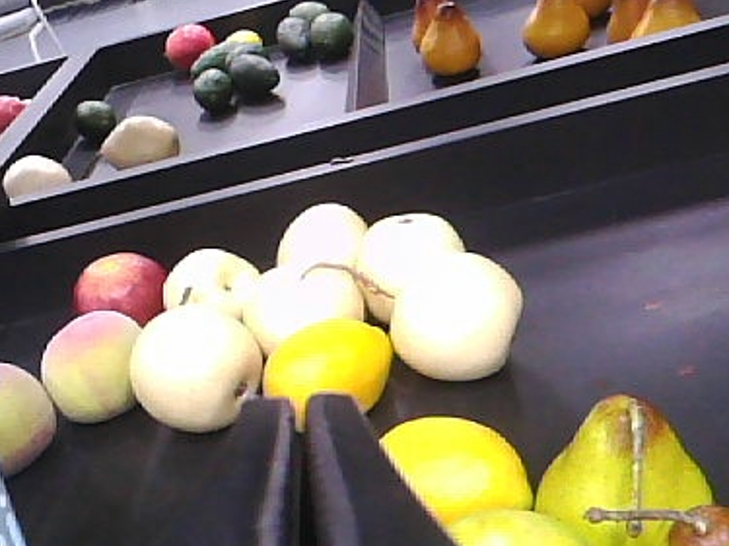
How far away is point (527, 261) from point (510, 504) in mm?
313

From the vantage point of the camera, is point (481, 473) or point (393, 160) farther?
point (393, 160)

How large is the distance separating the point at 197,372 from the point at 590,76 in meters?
0.499

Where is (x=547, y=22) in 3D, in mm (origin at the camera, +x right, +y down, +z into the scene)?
(211, -293, 1132)

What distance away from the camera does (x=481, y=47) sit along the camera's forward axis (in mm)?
1178

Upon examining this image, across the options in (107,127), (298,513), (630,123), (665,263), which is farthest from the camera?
(107,127)

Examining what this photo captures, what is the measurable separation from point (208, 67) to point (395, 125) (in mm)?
577

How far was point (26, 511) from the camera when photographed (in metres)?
0.604

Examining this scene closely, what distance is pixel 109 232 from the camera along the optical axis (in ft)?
2.714

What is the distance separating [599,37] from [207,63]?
56.4 cm

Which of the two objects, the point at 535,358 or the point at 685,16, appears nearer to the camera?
the point at 535,358

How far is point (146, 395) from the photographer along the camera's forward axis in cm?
61.1

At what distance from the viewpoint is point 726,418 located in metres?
0.536

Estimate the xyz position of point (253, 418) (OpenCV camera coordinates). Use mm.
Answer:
(-13, 17, 110)

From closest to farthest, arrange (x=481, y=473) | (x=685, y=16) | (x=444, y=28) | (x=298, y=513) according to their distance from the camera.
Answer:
(x=298, y=513), (x=481, y=473), (x=685, y=16), (x=444, y=28)

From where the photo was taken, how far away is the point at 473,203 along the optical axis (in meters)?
0.836

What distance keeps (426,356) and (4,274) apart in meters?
0.438

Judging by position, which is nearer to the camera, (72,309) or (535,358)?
(535,358)

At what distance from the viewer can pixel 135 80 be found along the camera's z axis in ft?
5.160

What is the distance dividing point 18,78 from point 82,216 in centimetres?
77.0

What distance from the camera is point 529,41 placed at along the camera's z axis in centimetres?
114.9

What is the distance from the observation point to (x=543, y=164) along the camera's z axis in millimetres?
822

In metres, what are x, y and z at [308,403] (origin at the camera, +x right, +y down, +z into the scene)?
(-0.007, 0.015, 0.113)
